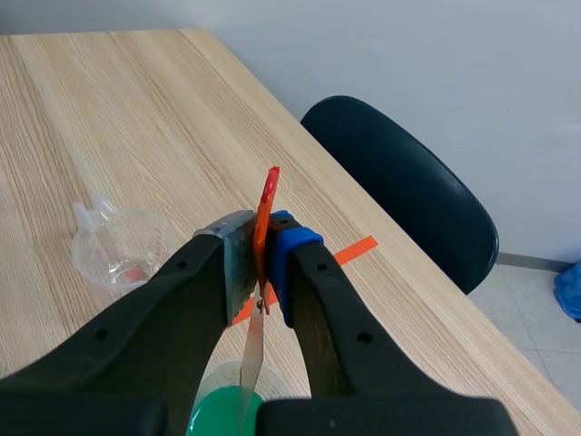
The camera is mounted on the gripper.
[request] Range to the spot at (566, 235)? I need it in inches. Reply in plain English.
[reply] Somewhere near 59.2 inches.
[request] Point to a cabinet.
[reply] I can't see the cabinet here.
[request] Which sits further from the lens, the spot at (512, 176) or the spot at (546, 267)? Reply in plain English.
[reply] That's the spot at (546, 267).
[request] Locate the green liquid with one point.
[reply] (218, 414)
